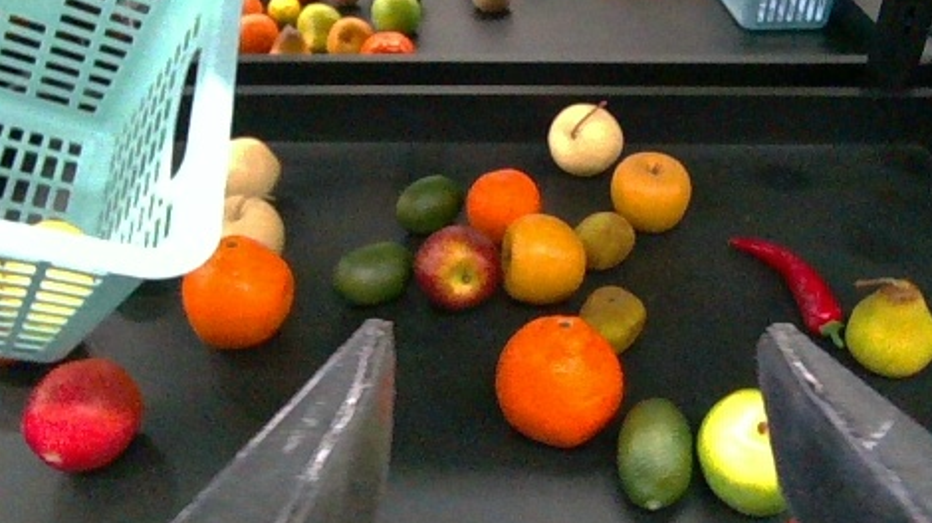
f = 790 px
the large orange located at <560, 377> width estimate (inches): 3.8
farther target (the big orange located at <502, 195>, the large orange located at <560, 377>): big orange
